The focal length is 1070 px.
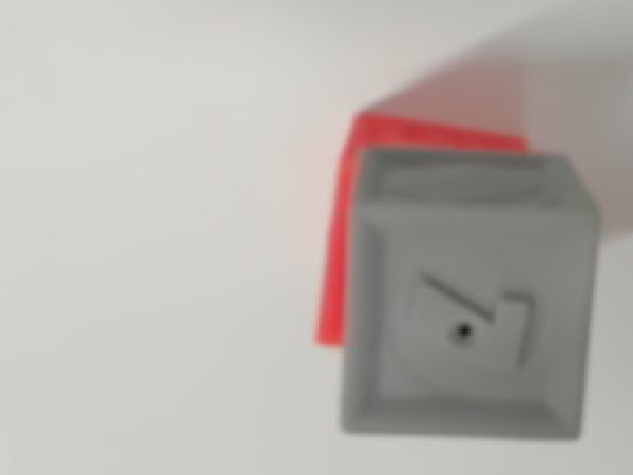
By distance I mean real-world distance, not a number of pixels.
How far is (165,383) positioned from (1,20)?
125mm

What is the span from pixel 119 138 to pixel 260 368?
0.286 feet

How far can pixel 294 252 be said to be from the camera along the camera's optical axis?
343 mm

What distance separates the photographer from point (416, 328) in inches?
9.07

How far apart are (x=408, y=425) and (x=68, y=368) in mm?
165

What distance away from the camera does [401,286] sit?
228mm

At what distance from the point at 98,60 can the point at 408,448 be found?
16.0 cm

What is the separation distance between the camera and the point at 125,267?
0.351 m

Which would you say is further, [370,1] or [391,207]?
[370,1]

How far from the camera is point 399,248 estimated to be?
0.741ft

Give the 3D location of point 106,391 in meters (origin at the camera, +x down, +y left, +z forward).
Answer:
(0.050, 0.068, 0.366)

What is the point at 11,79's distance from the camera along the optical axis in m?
0.334

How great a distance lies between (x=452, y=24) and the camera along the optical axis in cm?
31.2

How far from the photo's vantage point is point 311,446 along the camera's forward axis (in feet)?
1.198

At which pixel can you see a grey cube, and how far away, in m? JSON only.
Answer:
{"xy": [467, 294], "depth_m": 0.228}

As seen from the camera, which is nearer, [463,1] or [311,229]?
[463,1]

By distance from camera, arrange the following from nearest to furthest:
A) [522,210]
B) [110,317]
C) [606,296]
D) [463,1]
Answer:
[522,210], [463,1], [606,296], [110,317]

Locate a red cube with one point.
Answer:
[336, 279]

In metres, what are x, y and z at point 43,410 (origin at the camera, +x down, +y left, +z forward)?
(0.057, 0.089, 0.371)
